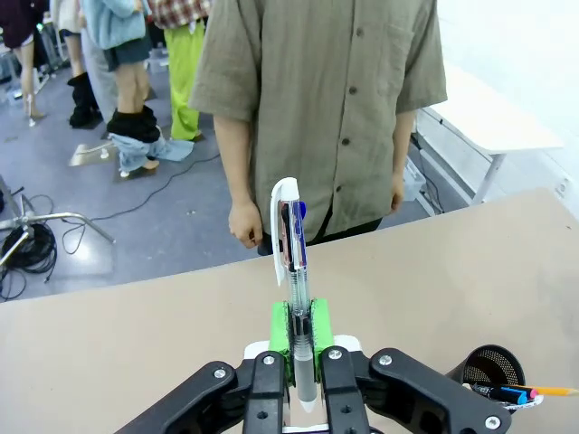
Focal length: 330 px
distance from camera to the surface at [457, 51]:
60.8 inches
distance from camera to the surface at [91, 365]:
12.0 inches
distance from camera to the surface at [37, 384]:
10.7 inches
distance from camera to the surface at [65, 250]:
49.2 inches
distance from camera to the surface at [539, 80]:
44.2 inches
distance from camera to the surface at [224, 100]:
18.6 inches
